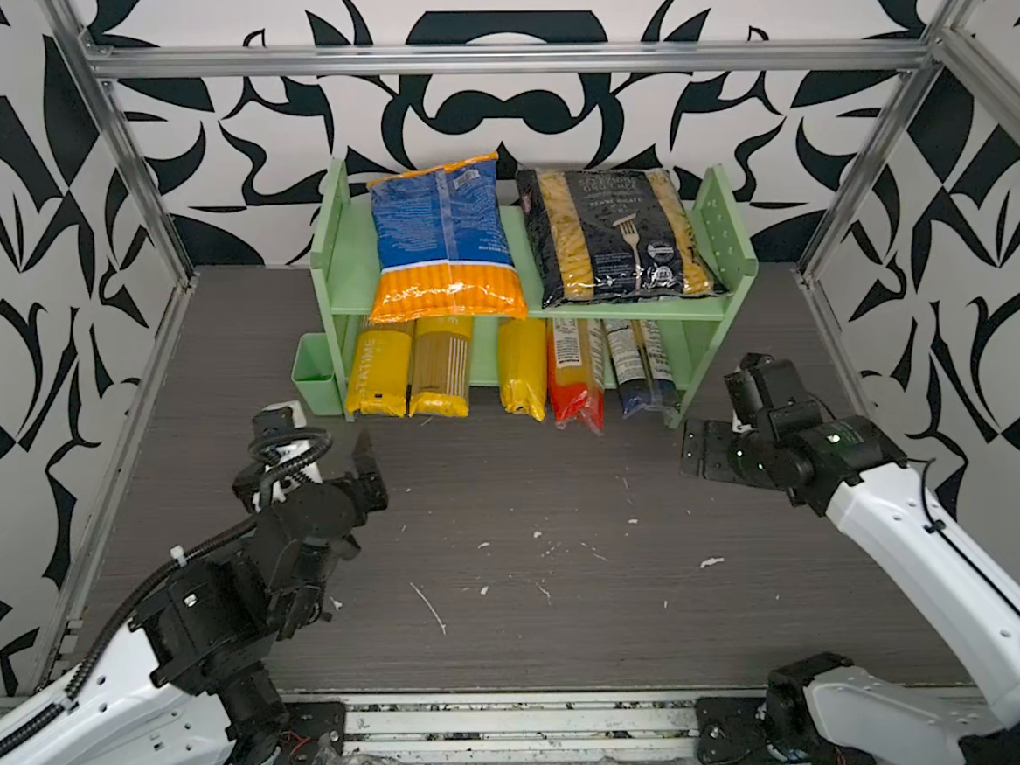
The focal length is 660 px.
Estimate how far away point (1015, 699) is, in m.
0.42
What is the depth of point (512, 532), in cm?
91.5
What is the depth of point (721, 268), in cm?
84.3
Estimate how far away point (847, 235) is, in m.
1.18
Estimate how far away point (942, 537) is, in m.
0.48
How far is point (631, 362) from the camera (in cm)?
90.3
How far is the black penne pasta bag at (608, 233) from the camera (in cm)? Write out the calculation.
Physical size ≈ 19.9 cm
Edge pixels: (526, 238), (689, 228)
Size in pixels = √((689 − 526)² + (238 − 228)²) = 163 px
Distance = focal length × physical size / size in pixels = 660 × 19.9 / 163 = 80.6 cm
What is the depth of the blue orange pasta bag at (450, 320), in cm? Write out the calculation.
Physical size ≈ 18.7 cm
Edge pixels: (371, 323), (529, 318)
Size in pixels = √((529 − 371)² + (323 − 318)²) = 158 px
Distance = focal length × physical size / size in pixels = 660 × 18.7 / 158 = 78.1 cm
